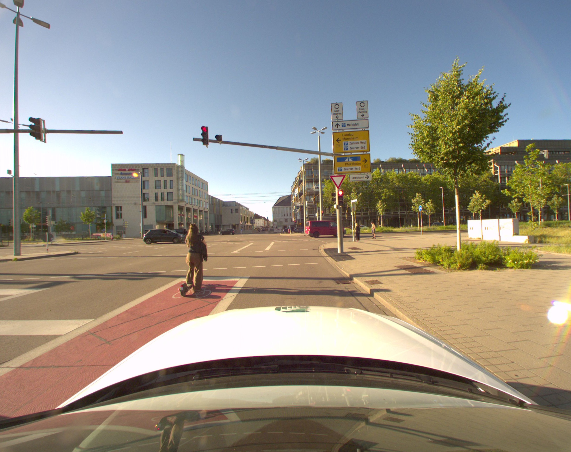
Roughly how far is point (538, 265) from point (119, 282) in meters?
11.9

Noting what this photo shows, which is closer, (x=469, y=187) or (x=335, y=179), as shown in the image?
(x=335, y=179)

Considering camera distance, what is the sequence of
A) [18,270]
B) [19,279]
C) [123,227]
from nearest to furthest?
1. [19,279]
2. [18,270]
3. [123,227]

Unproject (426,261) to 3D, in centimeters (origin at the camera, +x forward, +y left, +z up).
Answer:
(747, -478, -127)

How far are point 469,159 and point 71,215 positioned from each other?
84765 mm

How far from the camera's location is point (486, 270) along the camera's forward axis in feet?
19.0

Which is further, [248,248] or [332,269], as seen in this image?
[248,248]

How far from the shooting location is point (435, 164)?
24.3ft

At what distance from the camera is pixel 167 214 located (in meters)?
62.9

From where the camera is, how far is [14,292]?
16.8ft

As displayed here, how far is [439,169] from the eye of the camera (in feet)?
24.6

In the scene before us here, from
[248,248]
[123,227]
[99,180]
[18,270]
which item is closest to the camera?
[18,270]

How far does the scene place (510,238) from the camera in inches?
526

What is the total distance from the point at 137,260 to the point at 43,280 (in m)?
3.72

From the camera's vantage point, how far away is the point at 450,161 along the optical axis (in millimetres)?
7213

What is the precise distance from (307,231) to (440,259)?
17682 millimetres

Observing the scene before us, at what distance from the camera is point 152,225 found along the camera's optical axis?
61.0m

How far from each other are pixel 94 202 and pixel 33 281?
72.1 meters

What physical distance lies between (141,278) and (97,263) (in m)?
4.96

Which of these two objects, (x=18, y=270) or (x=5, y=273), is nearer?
(x=5, y=273)

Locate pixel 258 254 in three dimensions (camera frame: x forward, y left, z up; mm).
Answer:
(11600, 1676, -1568)

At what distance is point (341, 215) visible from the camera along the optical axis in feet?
219

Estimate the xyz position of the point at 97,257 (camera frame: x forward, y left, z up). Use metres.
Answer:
(11.32, 10.20, -1.73)
